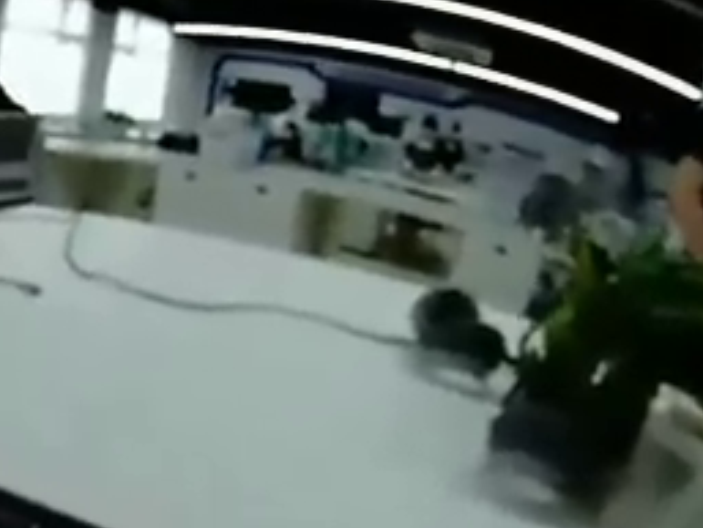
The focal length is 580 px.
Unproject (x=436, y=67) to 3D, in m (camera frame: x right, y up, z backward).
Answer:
(0.798, 1.809, -5.026)

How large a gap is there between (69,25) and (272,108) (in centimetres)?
195.6

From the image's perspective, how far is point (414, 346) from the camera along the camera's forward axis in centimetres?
80.2

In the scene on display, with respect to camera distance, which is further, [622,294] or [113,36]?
[113,36]

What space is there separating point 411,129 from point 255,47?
5.322 ft

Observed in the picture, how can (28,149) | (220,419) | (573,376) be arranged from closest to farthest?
1. (220,419)
2. (573,376)
3. (28,149)

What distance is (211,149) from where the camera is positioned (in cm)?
297.8

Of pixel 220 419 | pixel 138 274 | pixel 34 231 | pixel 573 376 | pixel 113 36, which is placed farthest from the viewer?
pixel 113 36

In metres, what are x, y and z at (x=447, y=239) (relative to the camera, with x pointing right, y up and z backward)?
(0.452, 0.128, -2.733)

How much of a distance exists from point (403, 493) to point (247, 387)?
20.0 cm

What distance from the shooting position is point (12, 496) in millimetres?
300

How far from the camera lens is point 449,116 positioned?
16.476ft

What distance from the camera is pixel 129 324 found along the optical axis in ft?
2.149

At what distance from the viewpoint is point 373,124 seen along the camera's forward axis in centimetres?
517.0

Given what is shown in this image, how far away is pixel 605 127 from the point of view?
4.663 metres

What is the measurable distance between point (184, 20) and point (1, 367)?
17.455ft

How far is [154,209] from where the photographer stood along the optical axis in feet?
9.268

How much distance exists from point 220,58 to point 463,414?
5275mm

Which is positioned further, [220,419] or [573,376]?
[573,376]

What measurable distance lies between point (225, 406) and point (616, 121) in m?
4.988

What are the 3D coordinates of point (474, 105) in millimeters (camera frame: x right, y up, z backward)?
(1101, 1439, -4952)

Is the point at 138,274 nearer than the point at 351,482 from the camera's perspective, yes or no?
No

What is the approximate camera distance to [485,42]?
4.820 meters
